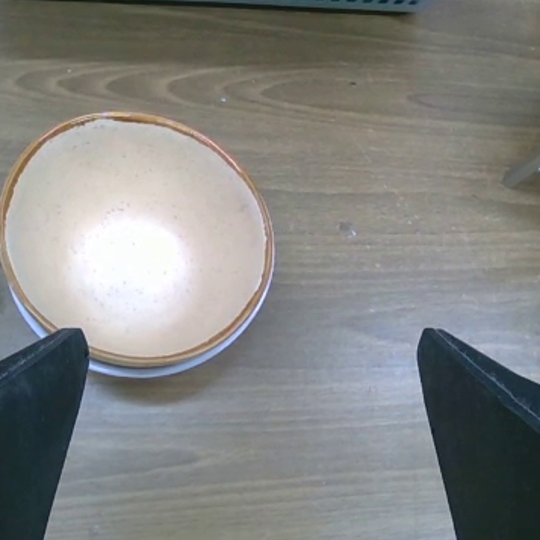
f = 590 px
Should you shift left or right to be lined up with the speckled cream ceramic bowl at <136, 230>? Left
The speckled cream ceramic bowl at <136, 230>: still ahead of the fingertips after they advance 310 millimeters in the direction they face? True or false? False
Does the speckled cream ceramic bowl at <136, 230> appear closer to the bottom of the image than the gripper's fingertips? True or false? False
